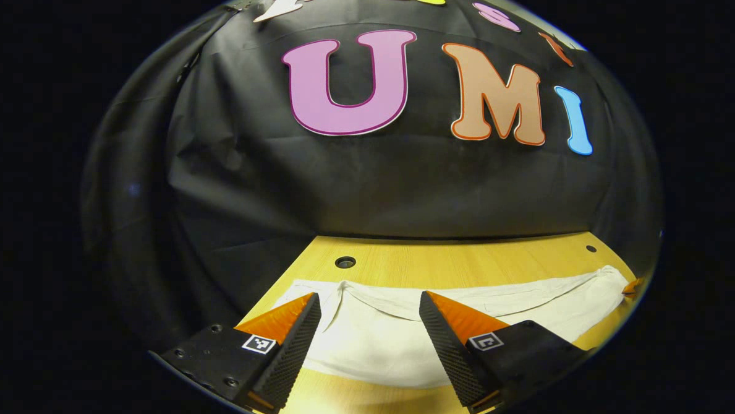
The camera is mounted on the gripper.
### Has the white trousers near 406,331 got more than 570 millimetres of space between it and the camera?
No.

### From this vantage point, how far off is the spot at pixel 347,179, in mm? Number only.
471

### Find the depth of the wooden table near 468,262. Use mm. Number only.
437

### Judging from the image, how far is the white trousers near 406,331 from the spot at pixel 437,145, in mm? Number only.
423

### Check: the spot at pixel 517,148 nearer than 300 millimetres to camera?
No.

